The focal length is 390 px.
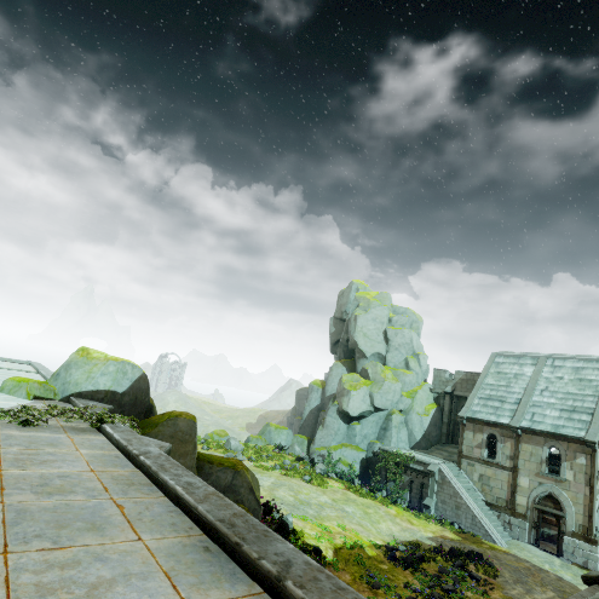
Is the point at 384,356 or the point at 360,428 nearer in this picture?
the point at 360,428

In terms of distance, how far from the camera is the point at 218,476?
13723 millimetres

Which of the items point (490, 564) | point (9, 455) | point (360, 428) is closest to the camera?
point (9, 455)

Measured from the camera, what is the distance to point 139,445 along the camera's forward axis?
7428 millimetres

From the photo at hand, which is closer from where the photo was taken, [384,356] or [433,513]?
[433,513]

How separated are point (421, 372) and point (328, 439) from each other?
1177 centimetres

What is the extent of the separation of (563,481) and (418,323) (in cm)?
2006

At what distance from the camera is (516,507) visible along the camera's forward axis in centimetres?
2729

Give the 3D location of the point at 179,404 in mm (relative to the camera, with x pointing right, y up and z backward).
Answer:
(-23888, -21260, -73907)

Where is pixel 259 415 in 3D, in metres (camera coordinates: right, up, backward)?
(-8.33, -24.06, -77.06)

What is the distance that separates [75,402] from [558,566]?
92.6ft

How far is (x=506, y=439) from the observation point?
28954 mm

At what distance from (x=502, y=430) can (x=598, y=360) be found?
846 centimetres

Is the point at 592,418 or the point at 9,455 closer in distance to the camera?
the point at 9,455

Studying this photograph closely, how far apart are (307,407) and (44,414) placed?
37.1 meters

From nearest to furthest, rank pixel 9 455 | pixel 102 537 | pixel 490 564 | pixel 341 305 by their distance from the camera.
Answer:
pixel 102 537, pixel 9 455, pixel 490 564, pixel 341 305

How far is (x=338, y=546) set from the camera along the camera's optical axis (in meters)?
18.1

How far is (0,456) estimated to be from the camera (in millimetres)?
5834

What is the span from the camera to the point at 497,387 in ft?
105

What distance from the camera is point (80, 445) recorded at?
7.42 metres

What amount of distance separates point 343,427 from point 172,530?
1324 inches

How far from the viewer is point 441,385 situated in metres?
38.9

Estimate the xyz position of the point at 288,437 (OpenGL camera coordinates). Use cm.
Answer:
(-120, -1395, -3786)
